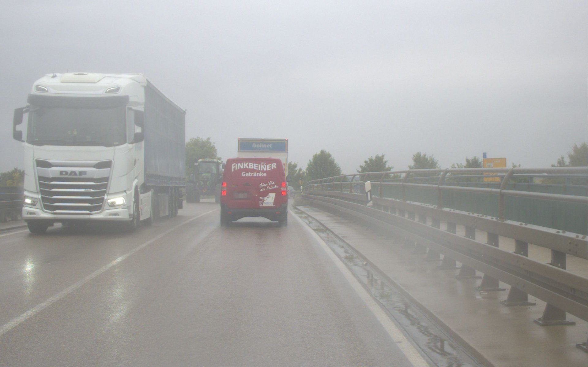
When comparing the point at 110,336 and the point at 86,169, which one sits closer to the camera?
the point at 110,336

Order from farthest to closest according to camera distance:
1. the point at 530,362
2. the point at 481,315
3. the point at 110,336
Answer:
the point at 481,315 > the point at 110,336 > the point at 530,362

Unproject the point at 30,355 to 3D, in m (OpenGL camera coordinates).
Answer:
(-2.06, -1.38, -8.26)

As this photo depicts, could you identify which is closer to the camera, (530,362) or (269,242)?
(530,362)

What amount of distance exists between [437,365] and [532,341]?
911 mm

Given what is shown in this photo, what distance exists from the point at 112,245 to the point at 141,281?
630 centimetres

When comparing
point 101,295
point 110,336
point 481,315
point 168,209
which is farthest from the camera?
point 168,209

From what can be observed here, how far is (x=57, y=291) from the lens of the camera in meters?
12.3

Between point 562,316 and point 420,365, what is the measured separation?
1.86m

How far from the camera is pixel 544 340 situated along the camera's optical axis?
8.54 m

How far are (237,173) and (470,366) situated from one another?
20.2 m

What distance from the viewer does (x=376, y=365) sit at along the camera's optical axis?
310 inches

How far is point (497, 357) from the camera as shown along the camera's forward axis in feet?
25.8

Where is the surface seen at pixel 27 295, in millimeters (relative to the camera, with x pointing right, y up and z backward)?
(-3028, -1321, -12000)

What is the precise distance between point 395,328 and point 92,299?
370 cm

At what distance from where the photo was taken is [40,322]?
9.96m

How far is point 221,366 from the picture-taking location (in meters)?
7.83

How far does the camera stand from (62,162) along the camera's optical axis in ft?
80.7

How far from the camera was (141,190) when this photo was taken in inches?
988

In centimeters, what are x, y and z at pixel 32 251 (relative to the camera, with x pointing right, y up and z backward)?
(-459, -126, -1855)

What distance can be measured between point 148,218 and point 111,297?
46.2ft

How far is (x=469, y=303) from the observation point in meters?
11.0

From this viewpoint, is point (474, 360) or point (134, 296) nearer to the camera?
point (474, 360)
